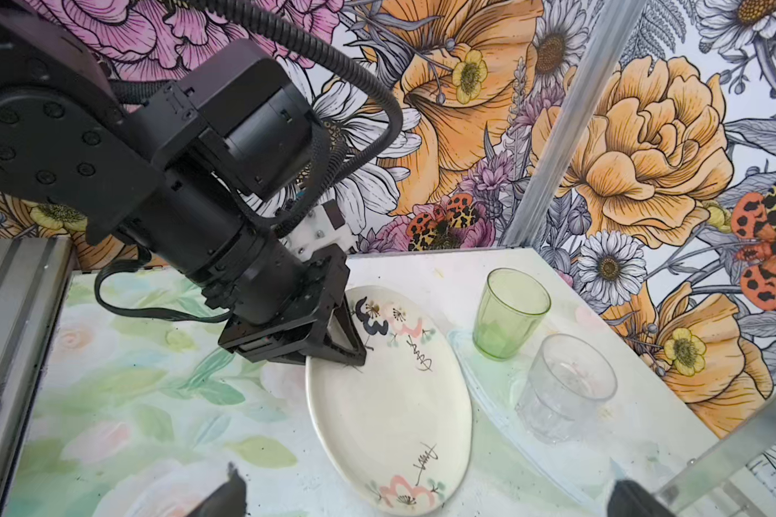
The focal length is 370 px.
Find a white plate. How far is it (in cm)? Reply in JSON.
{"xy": [388, 410], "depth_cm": 34.6}
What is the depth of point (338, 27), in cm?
43.7
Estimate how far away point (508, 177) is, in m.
0.702
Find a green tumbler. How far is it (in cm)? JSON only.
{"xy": [499, 316], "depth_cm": 43.8}
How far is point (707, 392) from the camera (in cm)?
52.7
